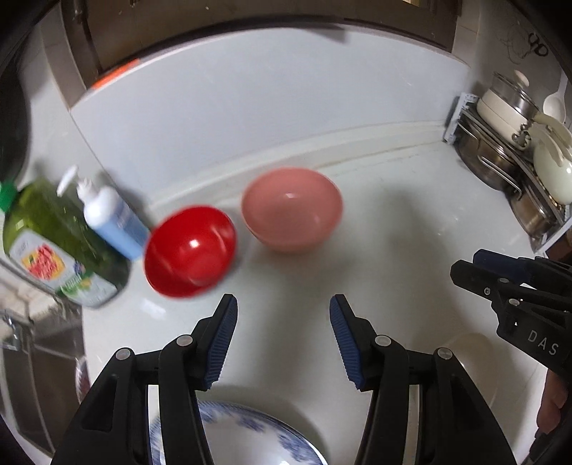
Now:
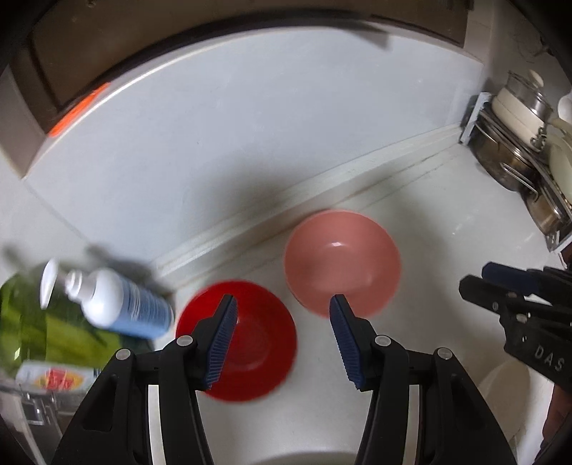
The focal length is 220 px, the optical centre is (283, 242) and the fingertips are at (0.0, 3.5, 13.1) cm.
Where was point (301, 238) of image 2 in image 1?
[259, 186]
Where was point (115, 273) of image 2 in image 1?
[115, 192]
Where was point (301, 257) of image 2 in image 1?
[258, 201]
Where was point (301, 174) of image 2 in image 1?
[273, 139]
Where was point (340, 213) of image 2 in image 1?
[294, 170]
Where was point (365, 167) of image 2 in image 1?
[333, 142]
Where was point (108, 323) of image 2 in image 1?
[99, 224]
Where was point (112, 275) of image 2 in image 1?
[113, 192]
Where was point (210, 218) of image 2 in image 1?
[195, 164]
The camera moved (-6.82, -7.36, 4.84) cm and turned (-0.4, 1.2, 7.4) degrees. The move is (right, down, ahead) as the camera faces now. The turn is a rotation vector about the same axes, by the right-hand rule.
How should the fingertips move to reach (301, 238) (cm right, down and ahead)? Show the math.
Same point in image 1: (259, 186)
Lens distortion: small
With the camera's turn undone = (259, 186) rotated by (0.4, -1.2, -7.4) degrees = (247, 188)
Disparity in x = 247 - 301 = -54 px
Pixels from centre = 247 - 283 = -36 px
Depth = (focal length · move right - pixels from centre · move ahead) / disparity = (220 · (-6.82) - (-36) · 4.84) / (-54) = (-1500.4 - (-174.24)) / (-54) = -1326.16 / (-54) = 24.6 cm
Right of the camera = (x - centre x) · depth / focal length = (301 - 283) · 24.6 / 220 = 2.0 cm
Down from the camera = (y - centre y) · depth / focal length = (238 - 242) · 24.6 / 220 = -0.4 cm
Offset = (right, down, depth) - fingertips = (2.0, -0.4, 24.6) - (0.0, 3.5, 13.1) = (2.0, -3.9, 11.5) cm
Is that point where the fingertips would close? no
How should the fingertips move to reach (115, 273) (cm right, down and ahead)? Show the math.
Same point in image 1: (115, 192)
Lens distortion: too large to triangulate
Depth ≈ 16.6 cm
Right of the camera ≈ -16.3 cm
Down from the camera ≈ 3.0 cm
Offset = (right, down, depth) - fingertips = (-16.3, 3.0, 16.6) - (0.0, 3.5, 13.1) = (-16.3, -0.5, 3.5) cm
Is that point where the fingertips would close? no
